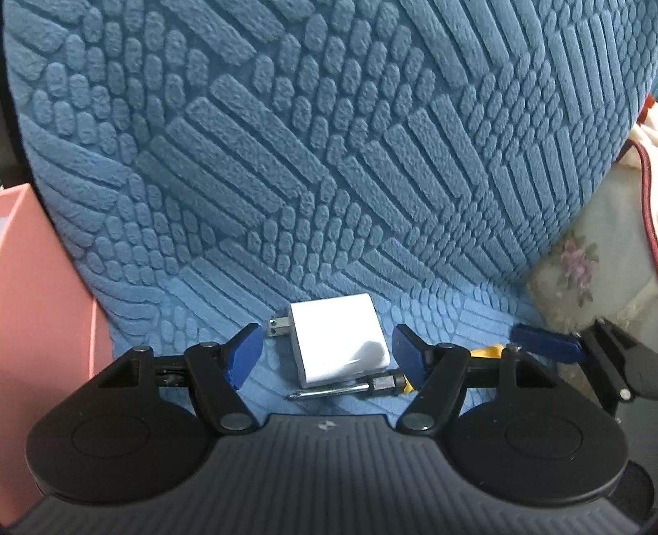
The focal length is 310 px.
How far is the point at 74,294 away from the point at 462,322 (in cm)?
28.0

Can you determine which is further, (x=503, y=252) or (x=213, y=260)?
(x=503, y=252)

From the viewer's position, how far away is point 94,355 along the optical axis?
0.142 m

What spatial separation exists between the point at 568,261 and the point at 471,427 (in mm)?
266

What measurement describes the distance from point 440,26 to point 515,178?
0.363 feet

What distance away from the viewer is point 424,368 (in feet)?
0.325

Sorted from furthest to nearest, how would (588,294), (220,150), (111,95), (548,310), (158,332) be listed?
(548,310)
(588,294)
(158,332)
(220,150)
(111,95)

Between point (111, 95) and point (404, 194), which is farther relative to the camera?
point (404, 194)

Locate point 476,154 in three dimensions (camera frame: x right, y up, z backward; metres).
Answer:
(0.080, 0.056, -0.148)

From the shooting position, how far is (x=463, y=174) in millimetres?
159

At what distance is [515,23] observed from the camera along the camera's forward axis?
8.9 cm

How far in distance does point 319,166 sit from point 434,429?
0.384 feet

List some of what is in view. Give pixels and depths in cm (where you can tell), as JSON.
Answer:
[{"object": "floral fabric", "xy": [596, 268], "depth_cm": 20.2}, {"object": "white plug-in charger", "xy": [341, 339], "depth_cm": 18.7}, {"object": "blue textured seat cushion", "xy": [329, 164], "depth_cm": 14.1}, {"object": "pink box", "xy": [37, 309]}, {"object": "red cord", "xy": [647, 197]}]

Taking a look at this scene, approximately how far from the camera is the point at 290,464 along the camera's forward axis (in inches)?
1.92

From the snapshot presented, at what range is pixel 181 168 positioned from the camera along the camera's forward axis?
0.406ft

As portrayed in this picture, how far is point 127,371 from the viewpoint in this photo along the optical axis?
76 millimetres

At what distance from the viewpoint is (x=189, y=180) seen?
12.9 cm

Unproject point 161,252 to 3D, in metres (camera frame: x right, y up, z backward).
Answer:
(-0.093, 0.003, -0.157)
